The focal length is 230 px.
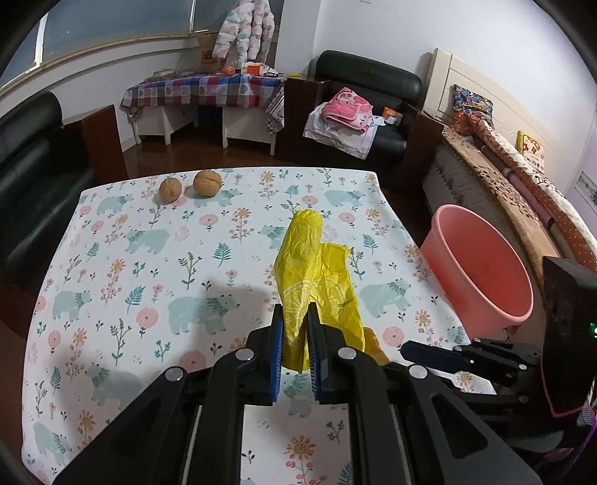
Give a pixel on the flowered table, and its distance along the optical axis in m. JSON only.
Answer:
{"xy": [149, 261], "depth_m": 0.212}

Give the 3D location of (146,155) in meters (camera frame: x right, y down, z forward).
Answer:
(-1.122, -0.736, 1.343)

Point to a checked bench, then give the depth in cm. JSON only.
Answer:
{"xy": [209, 90], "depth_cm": 107.7}

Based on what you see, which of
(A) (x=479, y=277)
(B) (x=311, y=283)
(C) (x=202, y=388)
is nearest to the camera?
(C) (x=202, y=388)

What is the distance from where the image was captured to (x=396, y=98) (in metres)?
1.26

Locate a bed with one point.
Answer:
[522,179]

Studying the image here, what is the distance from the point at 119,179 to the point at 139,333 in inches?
39.24

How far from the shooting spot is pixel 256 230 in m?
0.27

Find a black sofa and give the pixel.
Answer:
(26,175)

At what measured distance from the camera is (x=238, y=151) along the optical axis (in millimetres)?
1433

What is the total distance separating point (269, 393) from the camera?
2.60 inches

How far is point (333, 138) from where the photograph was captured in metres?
1.11

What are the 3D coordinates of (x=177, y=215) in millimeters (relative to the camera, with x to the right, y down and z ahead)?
(-151, -47, 262)

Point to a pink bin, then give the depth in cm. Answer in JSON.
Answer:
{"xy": [481, 269], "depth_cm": 34.2}

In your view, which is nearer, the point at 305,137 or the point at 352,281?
the point at 352,281

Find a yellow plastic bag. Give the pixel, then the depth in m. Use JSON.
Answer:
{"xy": [310, 269], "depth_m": 0.122}

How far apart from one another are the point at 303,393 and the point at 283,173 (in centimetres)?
29.5

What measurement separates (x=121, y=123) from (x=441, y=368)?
2.17 m

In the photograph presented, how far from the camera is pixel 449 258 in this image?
0.739ft

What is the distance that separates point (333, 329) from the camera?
97 millimetres

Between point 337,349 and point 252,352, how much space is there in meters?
0.03

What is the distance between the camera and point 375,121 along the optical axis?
1.12 m

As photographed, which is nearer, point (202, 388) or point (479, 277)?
point (202, 388)
